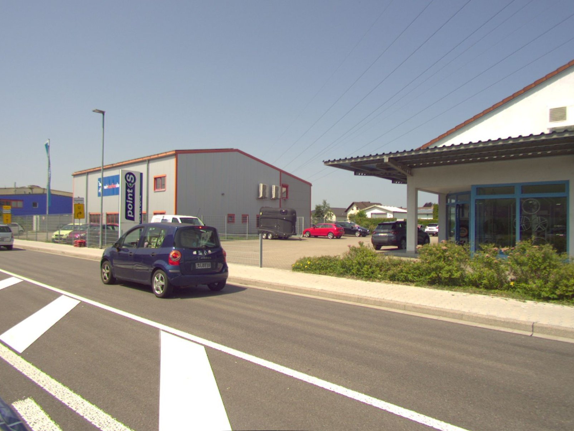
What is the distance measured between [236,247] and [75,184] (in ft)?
145

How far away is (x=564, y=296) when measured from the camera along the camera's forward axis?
23.5ft

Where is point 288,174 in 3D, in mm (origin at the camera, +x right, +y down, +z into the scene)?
(127, -4724, 42058)

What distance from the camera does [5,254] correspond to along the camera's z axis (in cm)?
1774

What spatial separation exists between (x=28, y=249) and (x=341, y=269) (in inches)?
835

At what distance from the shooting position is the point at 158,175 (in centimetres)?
3164

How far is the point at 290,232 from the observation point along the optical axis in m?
31.1

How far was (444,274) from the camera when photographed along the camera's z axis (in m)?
8.48

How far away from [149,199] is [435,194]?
2472 centimetres

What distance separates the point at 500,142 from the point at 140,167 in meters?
30.6

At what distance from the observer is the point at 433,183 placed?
1433cm

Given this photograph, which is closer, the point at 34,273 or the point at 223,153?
the point at 34,273

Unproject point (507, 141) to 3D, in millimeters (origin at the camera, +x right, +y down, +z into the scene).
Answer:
(6382, -2089, 10700)

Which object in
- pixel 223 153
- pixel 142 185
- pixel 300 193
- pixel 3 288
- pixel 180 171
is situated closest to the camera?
pixel 3 288

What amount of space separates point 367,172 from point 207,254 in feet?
37.1

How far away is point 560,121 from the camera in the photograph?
37.9ft

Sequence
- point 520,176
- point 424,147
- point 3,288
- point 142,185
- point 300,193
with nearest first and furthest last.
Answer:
1. point 3,288
2. point 520,176
3. point 424,147
4. point 142,185
5. point 300,193

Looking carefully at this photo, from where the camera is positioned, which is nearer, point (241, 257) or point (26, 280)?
point (241, 257)

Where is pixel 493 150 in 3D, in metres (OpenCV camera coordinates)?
(6.48, -2.00, 11.59)

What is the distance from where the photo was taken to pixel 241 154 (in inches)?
1419

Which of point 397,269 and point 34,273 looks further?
point 34,273

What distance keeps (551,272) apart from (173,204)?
2716cm

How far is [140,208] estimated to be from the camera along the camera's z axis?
2141cm
